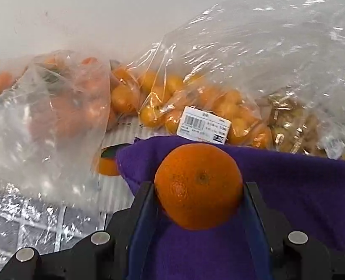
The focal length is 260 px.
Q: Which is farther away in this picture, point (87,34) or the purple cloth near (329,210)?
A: That would be point (87,34).
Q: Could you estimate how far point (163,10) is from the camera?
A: Maybe 0.296 m.
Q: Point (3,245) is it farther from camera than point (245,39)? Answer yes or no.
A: no
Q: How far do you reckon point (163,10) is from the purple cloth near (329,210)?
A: About 0.321 m, straight-line.
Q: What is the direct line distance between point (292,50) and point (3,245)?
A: Straight line: 0.407 m.
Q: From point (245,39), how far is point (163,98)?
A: Estimated: 0.122 m.
